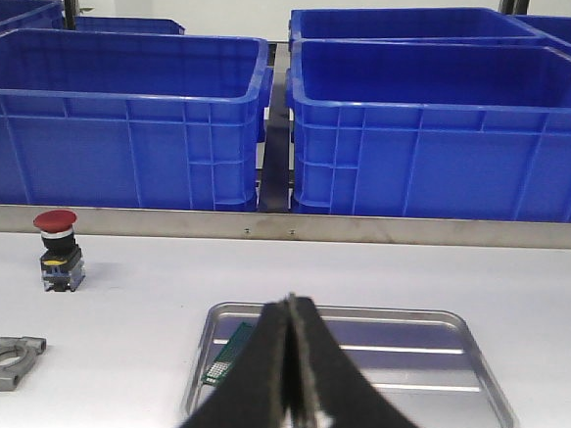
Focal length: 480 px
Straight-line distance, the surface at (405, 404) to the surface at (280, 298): 17 cm.
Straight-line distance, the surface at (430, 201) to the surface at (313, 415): 55 cm.
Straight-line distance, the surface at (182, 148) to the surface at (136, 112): 6 cm.
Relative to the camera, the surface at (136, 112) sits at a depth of 54 cm.
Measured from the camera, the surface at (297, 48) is 76 cm away.
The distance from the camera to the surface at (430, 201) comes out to 59 cm.
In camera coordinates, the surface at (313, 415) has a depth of 7 cm.
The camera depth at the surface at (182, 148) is 56 cm.
